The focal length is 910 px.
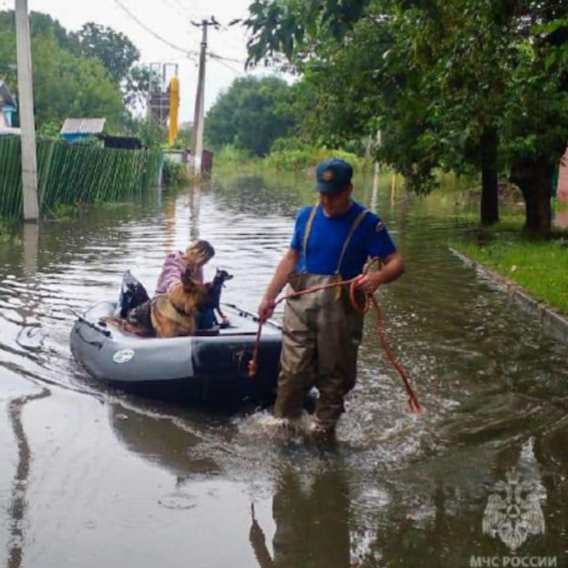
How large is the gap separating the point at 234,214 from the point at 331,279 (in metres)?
20.6

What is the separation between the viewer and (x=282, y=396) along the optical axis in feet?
20.0

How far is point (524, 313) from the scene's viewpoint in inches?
419

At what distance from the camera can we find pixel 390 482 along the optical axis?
5358 millimetres

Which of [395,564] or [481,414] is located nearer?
[395,564]

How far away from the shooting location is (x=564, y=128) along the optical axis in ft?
47.7

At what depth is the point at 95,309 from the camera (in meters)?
8.45

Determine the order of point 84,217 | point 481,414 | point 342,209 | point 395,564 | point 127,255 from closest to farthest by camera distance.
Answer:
point 395,564 → point 342,209 → point 481,414 → point 127,255 → point 84,217

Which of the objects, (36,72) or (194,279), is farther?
(36,72)

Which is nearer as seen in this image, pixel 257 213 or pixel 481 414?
pixel 481 414

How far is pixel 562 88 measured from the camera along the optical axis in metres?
14.3

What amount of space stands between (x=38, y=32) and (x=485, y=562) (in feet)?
241

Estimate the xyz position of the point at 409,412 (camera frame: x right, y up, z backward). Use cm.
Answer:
(94, -96, -685)

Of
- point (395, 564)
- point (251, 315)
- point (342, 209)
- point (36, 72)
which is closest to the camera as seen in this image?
point (395, 564)

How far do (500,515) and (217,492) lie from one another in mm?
1560

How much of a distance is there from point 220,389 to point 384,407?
4.17ft

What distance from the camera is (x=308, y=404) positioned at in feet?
22.5

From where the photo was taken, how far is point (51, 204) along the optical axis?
22491 millimetres

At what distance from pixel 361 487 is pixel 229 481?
0.77m

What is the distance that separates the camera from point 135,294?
814cm

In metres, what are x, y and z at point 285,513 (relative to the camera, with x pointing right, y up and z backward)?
(0.01, -1.23, -4.92)

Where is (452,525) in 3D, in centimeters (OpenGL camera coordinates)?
(88, -125, -475)

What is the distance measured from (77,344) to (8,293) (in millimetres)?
3863
